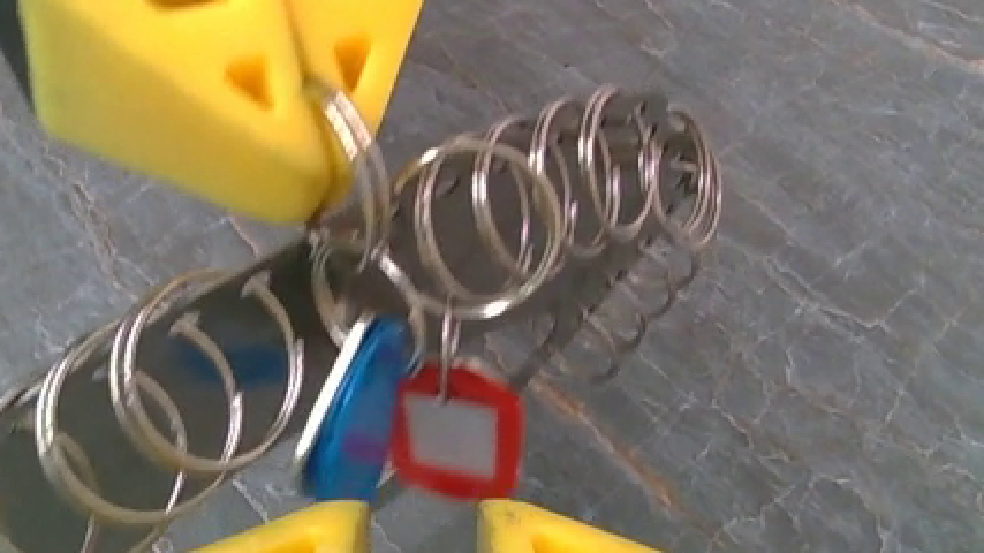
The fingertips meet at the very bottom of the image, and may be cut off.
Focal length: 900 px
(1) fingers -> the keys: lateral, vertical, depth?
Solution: 0.009 m to the left / 0.002 m up / 0.018 m forward.
